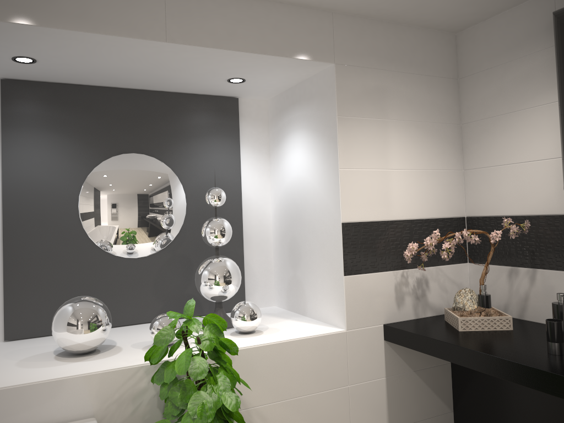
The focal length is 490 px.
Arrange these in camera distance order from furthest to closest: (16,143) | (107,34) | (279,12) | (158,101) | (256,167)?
(256,167) → (158,101) → (16,143) → (279,12) → (107,34)

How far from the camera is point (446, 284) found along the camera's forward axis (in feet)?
9.36

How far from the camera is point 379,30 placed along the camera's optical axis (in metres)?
2.73

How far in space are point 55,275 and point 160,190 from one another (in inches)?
29.0

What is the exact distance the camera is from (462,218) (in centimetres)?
294

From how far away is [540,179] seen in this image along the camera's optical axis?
2.51 m

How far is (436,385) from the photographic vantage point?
277 cm

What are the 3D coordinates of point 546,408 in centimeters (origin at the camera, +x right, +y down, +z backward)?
(125, 101, -230)

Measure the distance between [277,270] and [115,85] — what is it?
1524mm

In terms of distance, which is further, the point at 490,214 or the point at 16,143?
the point at 490,214

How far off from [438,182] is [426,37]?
856mm

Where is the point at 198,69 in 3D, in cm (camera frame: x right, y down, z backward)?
(-44, -67, -260)

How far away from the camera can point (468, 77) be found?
292cm

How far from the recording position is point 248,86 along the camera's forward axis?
2.96 meters

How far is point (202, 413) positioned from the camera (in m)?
1.76

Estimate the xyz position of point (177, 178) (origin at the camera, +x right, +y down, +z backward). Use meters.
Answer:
(-0.64, -0.11, -3.00)

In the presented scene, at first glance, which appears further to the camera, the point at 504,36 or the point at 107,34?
the point at 504,36

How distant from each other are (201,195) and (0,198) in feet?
3.60

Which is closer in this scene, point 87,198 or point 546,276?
point 546,276

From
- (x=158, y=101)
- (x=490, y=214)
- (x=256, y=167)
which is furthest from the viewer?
(x=256, y=167)

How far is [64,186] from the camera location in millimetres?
2718

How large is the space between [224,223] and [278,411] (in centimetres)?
101

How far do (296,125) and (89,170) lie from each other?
123cm
